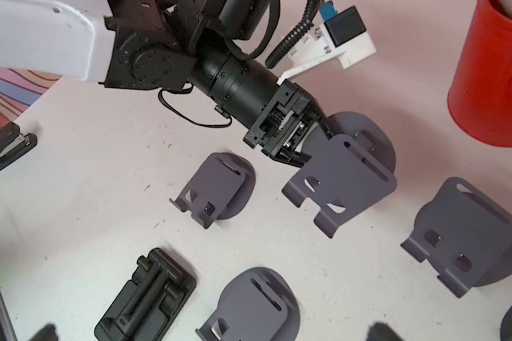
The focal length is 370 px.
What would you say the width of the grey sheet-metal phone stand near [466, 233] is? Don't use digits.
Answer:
ten centimetres
